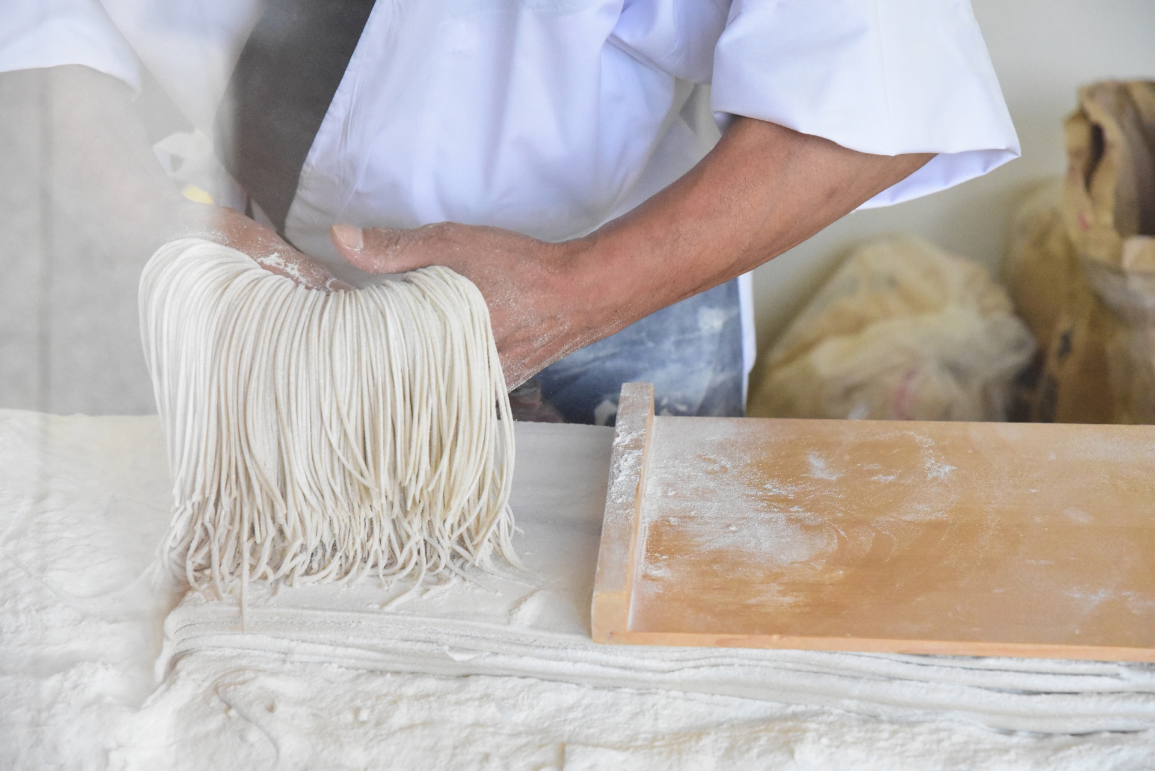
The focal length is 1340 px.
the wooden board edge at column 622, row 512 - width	0.021 m
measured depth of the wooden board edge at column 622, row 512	0.874 m
